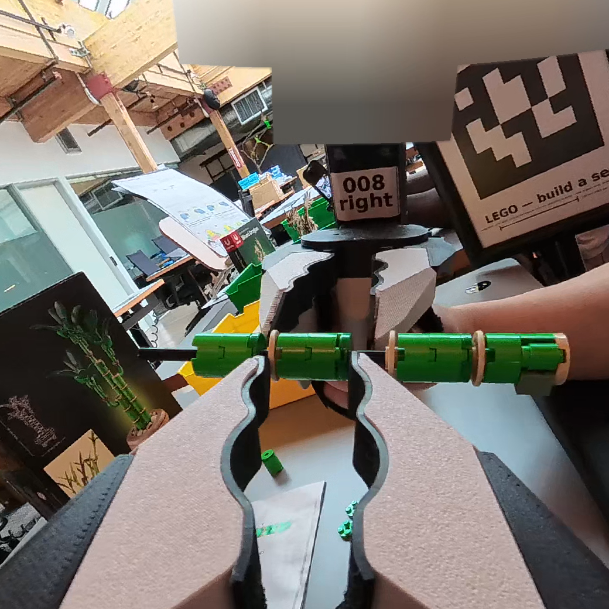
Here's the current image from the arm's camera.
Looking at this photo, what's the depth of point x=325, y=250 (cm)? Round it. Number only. 27
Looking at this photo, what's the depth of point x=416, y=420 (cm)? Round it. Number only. 10
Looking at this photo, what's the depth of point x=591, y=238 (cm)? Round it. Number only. 91
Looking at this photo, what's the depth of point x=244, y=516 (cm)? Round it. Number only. 7
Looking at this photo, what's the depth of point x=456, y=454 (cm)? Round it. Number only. 9
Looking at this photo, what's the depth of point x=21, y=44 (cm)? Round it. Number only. 545
